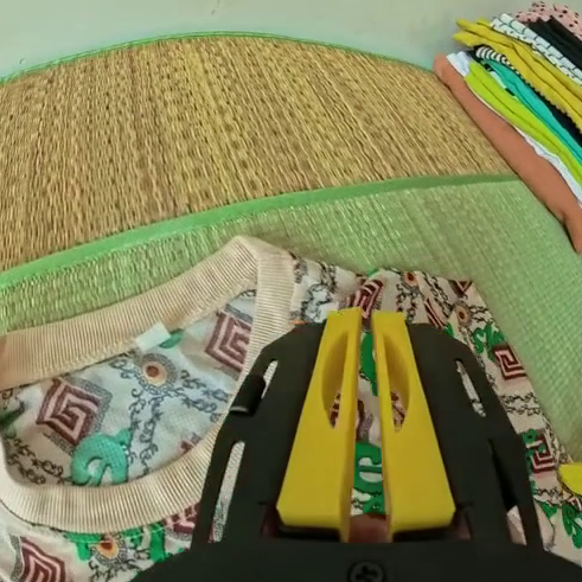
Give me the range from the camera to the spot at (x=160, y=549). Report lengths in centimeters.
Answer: Roughly 17.6 cm from the viewpoint.
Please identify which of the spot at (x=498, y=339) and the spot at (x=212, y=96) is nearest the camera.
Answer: It's the spot at (x=498, y=339).
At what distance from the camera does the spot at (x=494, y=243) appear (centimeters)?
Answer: Its depth is about 42.1 cm.
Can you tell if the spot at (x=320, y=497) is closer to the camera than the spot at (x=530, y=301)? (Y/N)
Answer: Y
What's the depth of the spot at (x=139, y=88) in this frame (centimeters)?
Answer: Its depth is about 37.6 cm.
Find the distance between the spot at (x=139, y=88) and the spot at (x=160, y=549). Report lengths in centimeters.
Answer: 48.3 cm
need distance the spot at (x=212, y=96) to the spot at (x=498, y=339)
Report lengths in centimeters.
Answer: Close to 47.0 cm.
